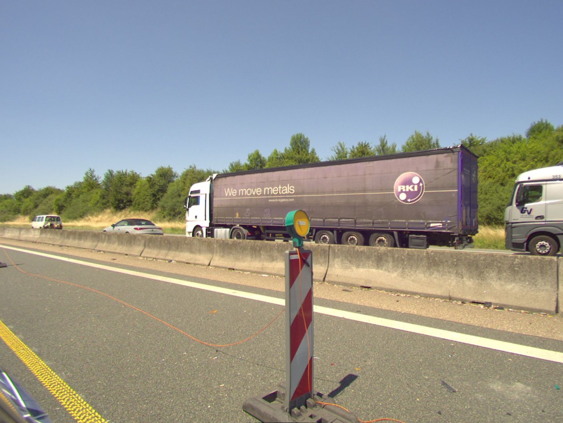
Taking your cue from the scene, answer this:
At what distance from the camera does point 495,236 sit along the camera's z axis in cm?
1168

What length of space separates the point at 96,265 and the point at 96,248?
4.91 m

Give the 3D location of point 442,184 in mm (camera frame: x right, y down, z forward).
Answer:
(5688, -911, 12283)

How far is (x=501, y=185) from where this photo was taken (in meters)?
11.1

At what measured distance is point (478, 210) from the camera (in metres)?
11.5

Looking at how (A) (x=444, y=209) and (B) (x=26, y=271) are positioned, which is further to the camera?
(A) (x=444, y=209)

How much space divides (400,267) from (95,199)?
77999 millimetres

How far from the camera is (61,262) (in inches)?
461

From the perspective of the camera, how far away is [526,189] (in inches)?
419

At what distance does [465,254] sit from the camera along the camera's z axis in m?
5.82

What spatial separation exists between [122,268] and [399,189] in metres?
9.87

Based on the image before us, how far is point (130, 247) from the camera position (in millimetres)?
13490

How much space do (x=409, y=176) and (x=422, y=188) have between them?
2.29 ft

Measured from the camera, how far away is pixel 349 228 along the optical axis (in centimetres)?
1464

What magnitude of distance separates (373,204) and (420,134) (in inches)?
839

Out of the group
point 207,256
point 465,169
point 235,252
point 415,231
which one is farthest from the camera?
point 415,231

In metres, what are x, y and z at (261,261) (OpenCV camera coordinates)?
(-0.49, 1.23, 8.92)

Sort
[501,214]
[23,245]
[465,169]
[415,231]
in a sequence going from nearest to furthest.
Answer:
1. [501,214]
2. [465,169]
3. [415,231]
4. [23,245]

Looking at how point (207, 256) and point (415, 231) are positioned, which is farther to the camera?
point (415, 231)

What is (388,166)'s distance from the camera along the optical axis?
44.8 ft

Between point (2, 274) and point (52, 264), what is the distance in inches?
69.5

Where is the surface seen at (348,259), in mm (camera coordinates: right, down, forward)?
(1408, 971, 7263)

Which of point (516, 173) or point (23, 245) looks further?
point (23, 245)
